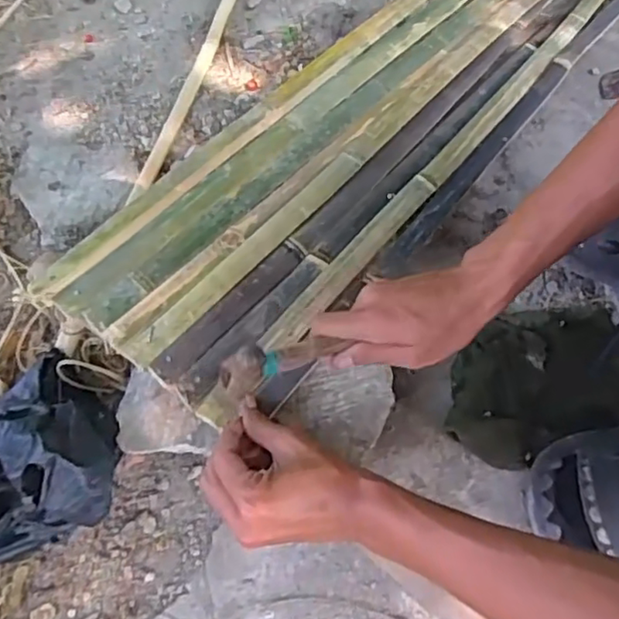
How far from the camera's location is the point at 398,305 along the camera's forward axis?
490 millimetres

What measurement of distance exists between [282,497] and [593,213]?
319 mm

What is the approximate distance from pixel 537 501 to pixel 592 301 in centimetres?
22.7

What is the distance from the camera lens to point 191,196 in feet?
2.17

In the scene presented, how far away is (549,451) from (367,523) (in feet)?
0.66

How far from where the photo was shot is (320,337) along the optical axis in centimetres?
50.2

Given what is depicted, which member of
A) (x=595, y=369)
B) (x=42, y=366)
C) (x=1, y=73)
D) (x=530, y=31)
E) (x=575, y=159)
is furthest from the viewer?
(x=1, y=73)

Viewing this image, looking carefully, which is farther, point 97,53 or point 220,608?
point 97,53

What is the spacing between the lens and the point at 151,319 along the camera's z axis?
612 mm

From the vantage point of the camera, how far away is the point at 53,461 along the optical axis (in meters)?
0.53

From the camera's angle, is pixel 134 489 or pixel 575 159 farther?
pixel 134 489

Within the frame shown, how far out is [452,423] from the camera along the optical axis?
0.59 m

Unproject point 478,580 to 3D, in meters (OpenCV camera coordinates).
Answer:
(0.114, 0.170, 0.438)

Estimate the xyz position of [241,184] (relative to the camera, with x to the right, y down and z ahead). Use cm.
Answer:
(-7.6, -14.7, 66.8)

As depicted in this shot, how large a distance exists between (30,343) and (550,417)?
1.793ft

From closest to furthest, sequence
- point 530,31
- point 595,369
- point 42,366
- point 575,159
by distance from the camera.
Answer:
point 575,159 < point 595,369 < point 42,366 < point 530,31

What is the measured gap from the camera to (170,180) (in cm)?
66.3

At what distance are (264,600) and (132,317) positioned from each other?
0.27 m

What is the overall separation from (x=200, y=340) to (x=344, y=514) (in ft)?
0.68

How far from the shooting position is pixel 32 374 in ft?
2.09

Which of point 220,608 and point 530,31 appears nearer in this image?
point 220,608

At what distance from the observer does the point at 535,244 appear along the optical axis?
460 millimetres

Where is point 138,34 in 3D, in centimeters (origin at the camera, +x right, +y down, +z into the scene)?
(-27.7, -44.8, 91.2)
